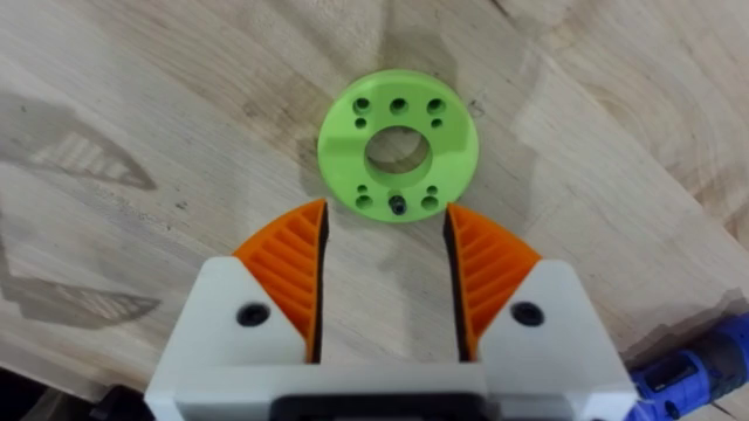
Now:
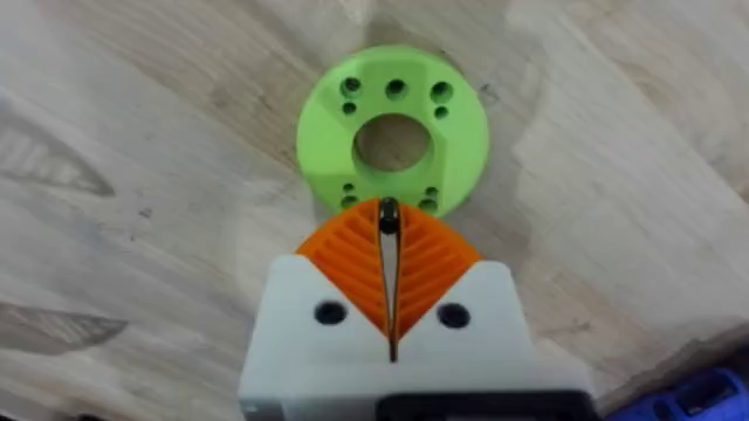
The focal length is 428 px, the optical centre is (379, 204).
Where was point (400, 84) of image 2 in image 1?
[402, 102]
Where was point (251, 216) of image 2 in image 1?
[272, 210]
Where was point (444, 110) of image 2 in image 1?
[438, 121]
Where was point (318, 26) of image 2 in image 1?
[334, 51]
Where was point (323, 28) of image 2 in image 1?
[338, 53]
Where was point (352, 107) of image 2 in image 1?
[363, 121]
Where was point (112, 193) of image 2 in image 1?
[155, 188]
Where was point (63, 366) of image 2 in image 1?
[101, 341]
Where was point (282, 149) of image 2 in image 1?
[301, 152]
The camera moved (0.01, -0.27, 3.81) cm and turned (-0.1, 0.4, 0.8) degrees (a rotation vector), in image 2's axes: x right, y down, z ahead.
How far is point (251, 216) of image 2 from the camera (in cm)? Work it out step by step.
Same point in image 1: (272, 210)
Lens distortion: small
With the camera's turn undone = (272, 210) rotated by (0.1, -0.4, -0.8) degrees = (269, 211)
Disparity in x = 269 - 251 = 18 px
Pixels from centre = 269 - 379 = -110 px
Depth = (focal length * move right - pixels from centre * move ahead) / disparity = (428 * 0.01 - (-110) * 3.81) / 18 = (4.28 - (-419.1)) / 18 = 423.38 / 18 = 23.5 cm
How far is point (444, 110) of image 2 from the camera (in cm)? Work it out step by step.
Same point in image 1: (438, 121)
Lens distortion: small
With the camera's turn undone = (438, 121) rotated by (0.1, -0.4, -0.8) degrees = (434, 120)
Disparity in x = 434 - 444 = -10 px
Pixels from centre = 434 - 379 = 55 px
Depth = (focal length * move right - pixels from centre * move ahead) / disparity = (428 * 0.01 - 55 * 3.81) / (-10) = (4.28 - 209.55) / (-10) = -205.27 / (-10) = 20.5 cm
